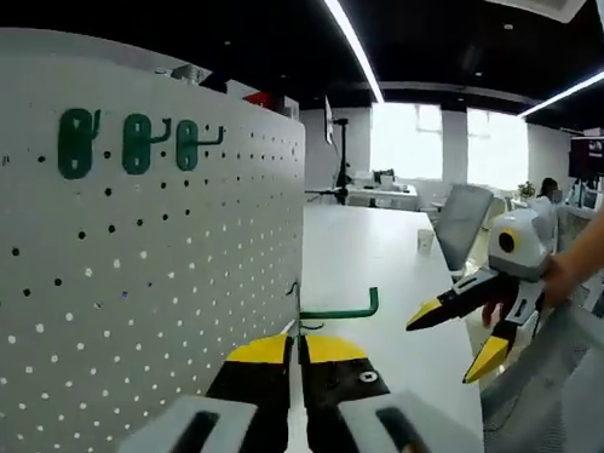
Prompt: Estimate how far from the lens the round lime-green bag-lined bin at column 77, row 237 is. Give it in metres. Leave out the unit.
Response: no round lime-green bag-lined bin in view

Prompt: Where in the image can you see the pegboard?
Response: column 82, row 282

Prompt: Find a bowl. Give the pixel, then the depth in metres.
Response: not found

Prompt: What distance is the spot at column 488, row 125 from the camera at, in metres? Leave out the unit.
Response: 4.33

